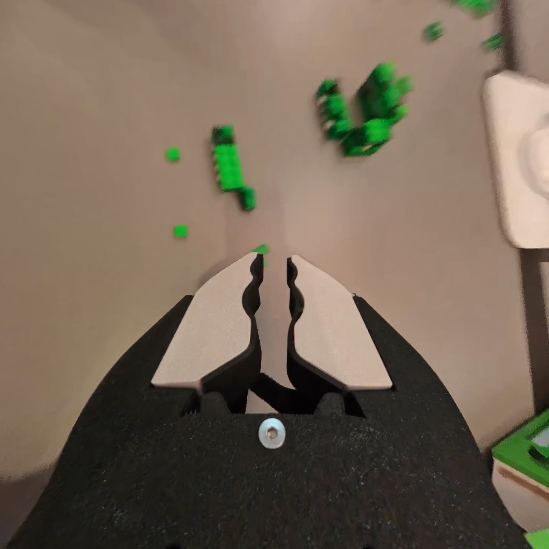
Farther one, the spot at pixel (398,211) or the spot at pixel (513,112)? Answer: Comparing the spot at pixel (398,211) with the spot at pixel (513,112), the object at greater depth is the spot at pixel (513,112).
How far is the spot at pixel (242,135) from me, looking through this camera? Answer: The estimated depth of the spot at pixel (242,135) from the camera is 196 mm.
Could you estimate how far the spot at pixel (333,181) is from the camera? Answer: Seen from the camera, the spot at pixel (333,181) lies at a depth of 217 mm.
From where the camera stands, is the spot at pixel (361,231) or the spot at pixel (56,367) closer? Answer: Weighing the spot at pixel (361,231) against the spot at pixel (56,367) for camera distance, the nearer is the spot at pixel (56,367).
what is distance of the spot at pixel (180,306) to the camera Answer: The distance from the camera to the spot at pixel (180,306) is 88 mm.
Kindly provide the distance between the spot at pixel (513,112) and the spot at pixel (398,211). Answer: The spot at pixel (398,211) lies at a distance from the spot at pixel (513,112) of about 237 mm.
